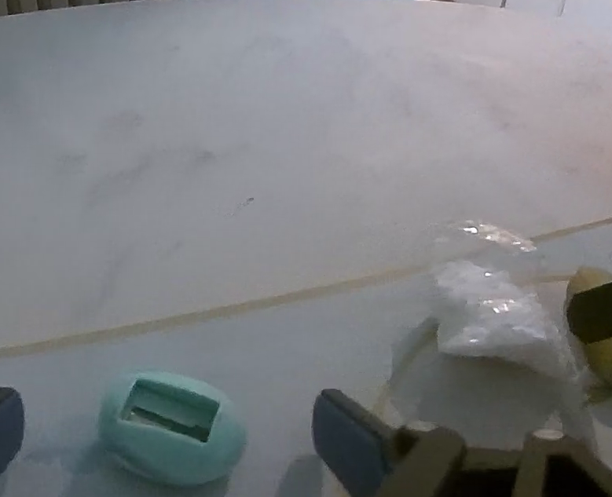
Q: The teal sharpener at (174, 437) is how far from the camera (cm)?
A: It's roughly 13.9 cm from the lens.
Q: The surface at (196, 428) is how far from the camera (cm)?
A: It's roughly 14.3 cm from the lens.
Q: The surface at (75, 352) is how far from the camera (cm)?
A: It's roughly 17.5 cm from the lens.
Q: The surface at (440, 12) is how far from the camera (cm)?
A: It's roughly 47.4 cm from the lens.
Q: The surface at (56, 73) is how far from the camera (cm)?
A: It's roughly 30.7 cm from the lens.
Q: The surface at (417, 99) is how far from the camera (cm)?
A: It's roughly 34.0 cm from the lens.
